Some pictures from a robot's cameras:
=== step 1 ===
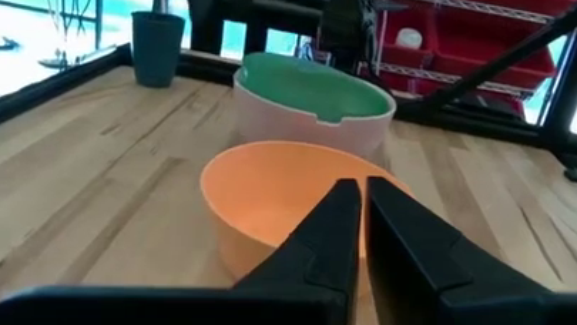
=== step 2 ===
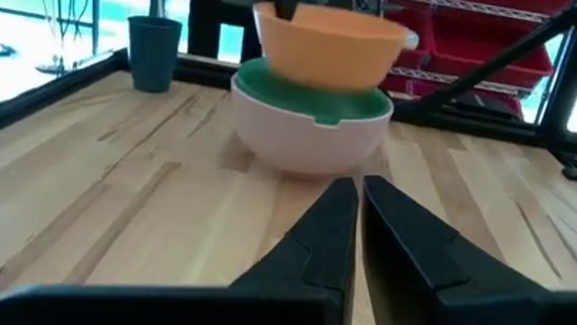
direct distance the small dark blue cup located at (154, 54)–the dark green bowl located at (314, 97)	0.32 metres.
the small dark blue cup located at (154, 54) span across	0.07 metres.
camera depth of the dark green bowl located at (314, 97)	0.48 metres.
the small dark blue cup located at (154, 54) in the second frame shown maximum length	0.11 metres.
